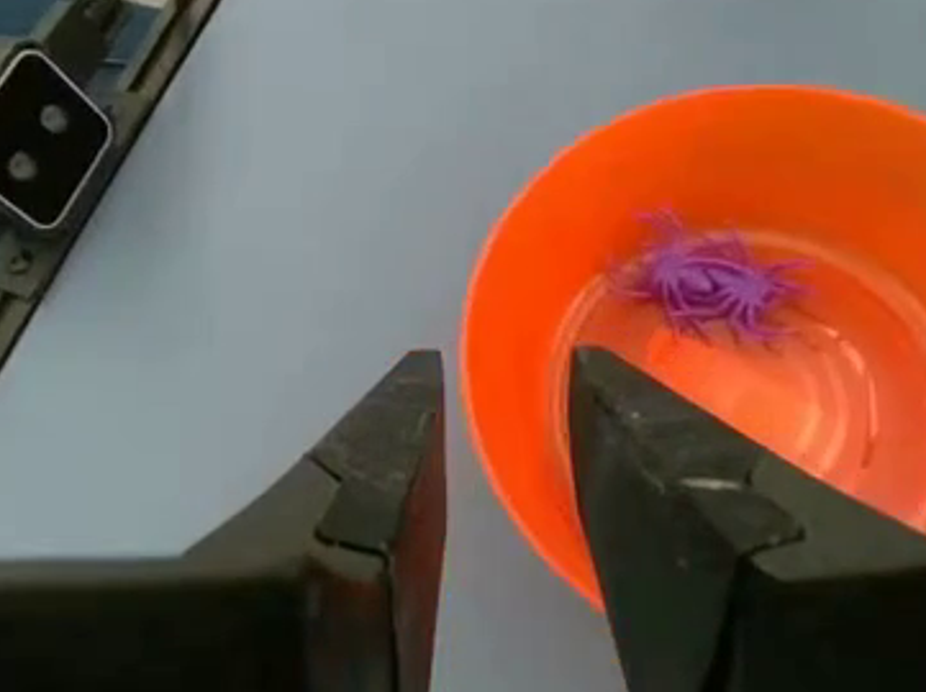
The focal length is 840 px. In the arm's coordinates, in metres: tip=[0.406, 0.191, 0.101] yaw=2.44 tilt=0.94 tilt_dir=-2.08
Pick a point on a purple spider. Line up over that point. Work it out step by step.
Purple spider: at (711, 280)
Going straight down, the gripper lands at: (555, 519)
Error right in the image: about 0.039 m
Error up in the image: about 0.061 m
Image right, in the arm's axes = (cos(yaw), sin(yaw)) = (cos(2.44), sin(2.44)) = (-0.764, 0.645)
Image up, in the arm's axes = (-sin(yaw), cos(yaw)) = (-0.645, -0.764)
Move = error right * image right + error up * image up = 0.039 * (-0.764, 0.645) + 0.061 * (-0.645, -0.764) = (-0.069, -0.021) m
New position = tip + move = (0.406, 0.191) + (-0.069, -0.021) = (0.337, 0.170) m
Length of the move = sqrt((-0.069)^2 + (-0.021)^2) = 0.072 m
Lined up before moving (within 0.02 m)? 0.072 >= 0.02, so no
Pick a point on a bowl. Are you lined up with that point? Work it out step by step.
Bowl: at (804, 388)
Going straight down, the gripper lands at: (555, 519)
Error right in the image: about 0.055 m
Error up in the image: about 0.034 m
Image right, in the arm's axes = (cos(yaw), sin(yaw)) = (cos(2.44), sin(2.44)) = (-0.764, 0.645)
Image up, in the arm's axes = (-sin(yaw), cos(yaw)) = (-0.645, -0.764)
Move = error right * image right + error up * image up = 0.055 * (-0.764, 0.645) + 0.034 * (-0.645, -0.764) = (-0.064, 0.009) m
New position = tip + move = (0.406, 0.191) + (-0.064, 0.009) = (0.342, 0.200) m
Length of the move = sqrt((-0.064)^2 + 0.009^2) = 0.065 m
Lined up (within 0.02 m)? 0.065 >= 0.02, so no
